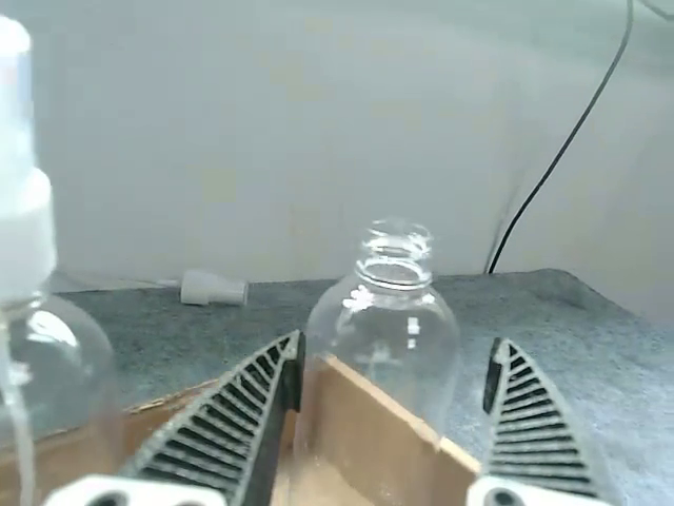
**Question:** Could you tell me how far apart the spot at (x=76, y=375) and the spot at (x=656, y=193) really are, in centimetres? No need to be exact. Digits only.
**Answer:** 55

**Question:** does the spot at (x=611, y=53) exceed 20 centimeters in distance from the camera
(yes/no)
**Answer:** yes

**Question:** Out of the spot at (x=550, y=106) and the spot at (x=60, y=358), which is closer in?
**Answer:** spot at (x=60, y=358)

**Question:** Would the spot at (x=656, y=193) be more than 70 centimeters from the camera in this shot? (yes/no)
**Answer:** no

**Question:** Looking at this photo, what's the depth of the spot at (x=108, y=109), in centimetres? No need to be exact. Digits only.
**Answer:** 28

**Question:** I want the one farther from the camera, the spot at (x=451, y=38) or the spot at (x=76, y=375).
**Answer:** spot at (x=451, y=38)

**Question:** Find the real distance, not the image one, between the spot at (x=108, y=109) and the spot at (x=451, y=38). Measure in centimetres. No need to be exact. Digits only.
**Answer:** 24

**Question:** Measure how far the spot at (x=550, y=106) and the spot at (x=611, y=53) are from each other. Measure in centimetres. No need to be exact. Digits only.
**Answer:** 7

